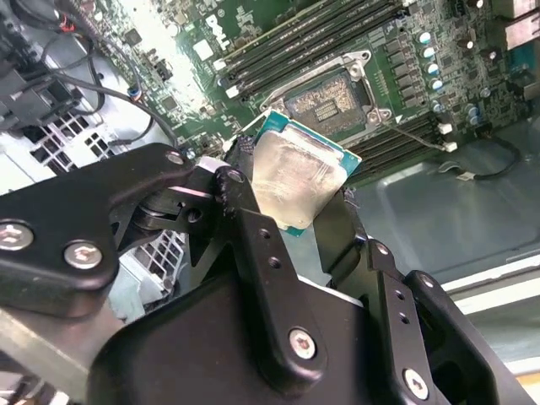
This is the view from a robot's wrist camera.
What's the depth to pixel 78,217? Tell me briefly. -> The z-distance from the camera to pixel 78,217 is 6.8 cm.
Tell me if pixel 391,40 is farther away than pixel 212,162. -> Yes
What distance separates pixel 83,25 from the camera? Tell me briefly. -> In this image, the depth of pixel 83,25 is roughly 26.2 cm.
